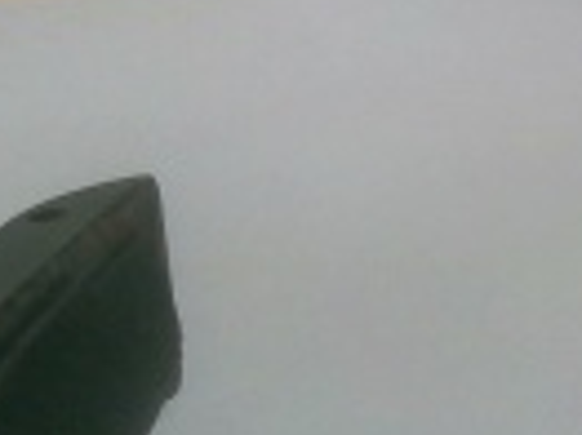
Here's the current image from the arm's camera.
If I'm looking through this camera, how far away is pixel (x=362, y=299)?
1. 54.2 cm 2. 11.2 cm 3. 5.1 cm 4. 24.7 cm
4. 24.7 cm
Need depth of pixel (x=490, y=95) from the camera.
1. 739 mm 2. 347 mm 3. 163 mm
2. 347 mm
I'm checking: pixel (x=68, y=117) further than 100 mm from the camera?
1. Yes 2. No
1. Yes
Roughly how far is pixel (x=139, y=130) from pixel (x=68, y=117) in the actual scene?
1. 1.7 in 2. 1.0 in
2. 1.0 in
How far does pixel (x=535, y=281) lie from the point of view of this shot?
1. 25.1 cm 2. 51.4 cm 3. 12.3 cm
1. 25.1 cm
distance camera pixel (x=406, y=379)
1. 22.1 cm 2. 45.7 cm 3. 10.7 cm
1. 22.1 cm
